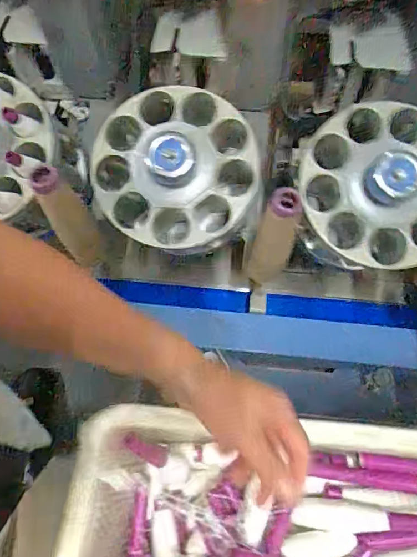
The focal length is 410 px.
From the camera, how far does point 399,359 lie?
1030 millimetres

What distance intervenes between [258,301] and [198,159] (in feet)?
1.800

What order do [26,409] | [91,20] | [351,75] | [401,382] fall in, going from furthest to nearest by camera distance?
[401,382] > [351,75] > [91,20] > [26,409]

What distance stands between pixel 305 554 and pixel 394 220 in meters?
0.465

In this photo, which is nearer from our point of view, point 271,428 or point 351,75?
point 271,428

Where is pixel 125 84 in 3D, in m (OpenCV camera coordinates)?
(-0.161, -0.381, 0.772)

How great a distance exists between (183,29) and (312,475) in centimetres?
74.7

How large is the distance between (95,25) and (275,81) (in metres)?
0.344

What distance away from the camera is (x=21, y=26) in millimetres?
670

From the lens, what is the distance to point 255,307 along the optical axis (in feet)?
3.478

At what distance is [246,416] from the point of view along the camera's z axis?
353 millimetres

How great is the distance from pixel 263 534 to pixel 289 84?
0.750m

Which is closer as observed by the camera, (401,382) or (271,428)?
(271,428)

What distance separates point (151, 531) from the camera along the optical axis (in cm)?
61.7

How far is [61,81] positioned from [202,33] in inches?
11.94

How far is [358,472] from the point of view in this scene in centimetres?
61.9

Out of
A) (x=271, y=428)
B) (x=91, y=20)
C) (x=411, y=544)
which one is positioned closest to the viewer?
(x=271, y=428)

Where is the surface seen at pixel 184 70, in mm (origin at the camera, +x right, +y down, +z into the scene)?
(-44, -397, 748)

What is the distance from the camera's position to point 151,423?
1.533ft

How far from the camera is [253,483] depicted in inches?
23.97

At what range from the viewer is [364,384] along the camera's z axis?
1094 millimetres

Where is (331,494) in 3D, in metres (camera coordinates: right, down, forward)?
(0.178, 0.306, 0.615)

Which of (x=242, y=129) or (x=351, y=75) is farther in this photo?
(x=351, y=75)
